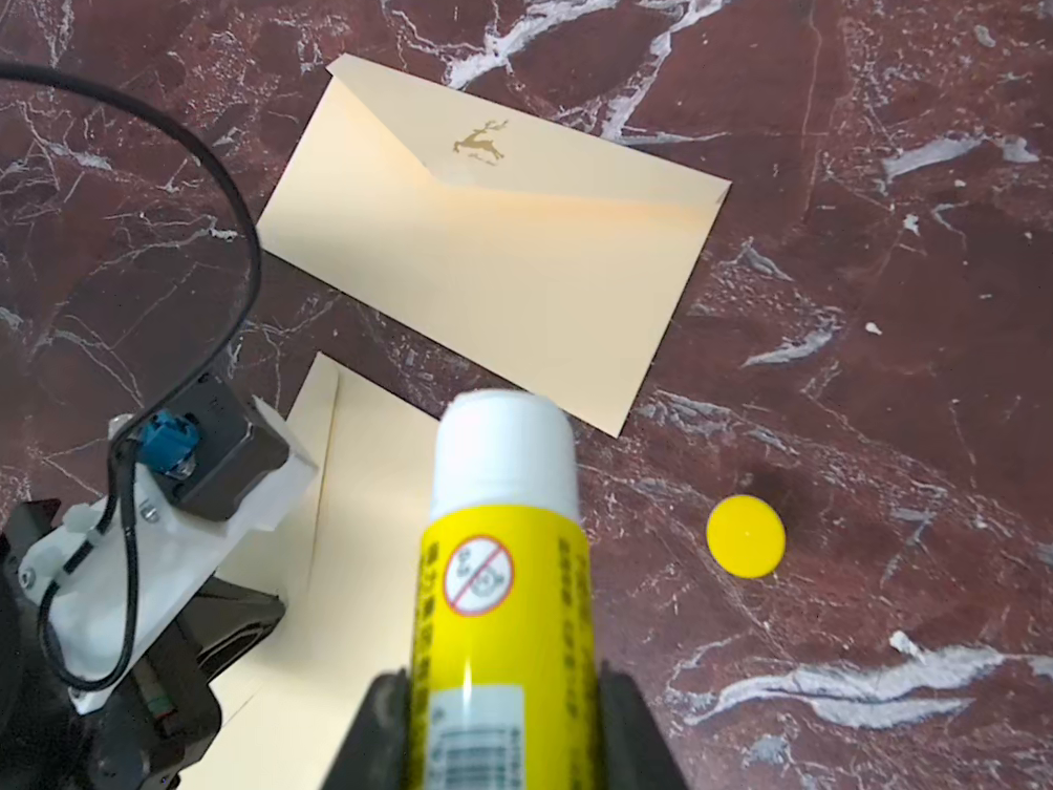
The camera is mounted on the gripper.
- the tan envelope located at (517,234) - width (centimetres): 10.7
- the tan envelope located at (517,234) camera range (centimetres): 32.6
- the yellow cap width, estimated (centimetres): 2.5
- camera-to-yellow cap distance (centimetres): 23.9
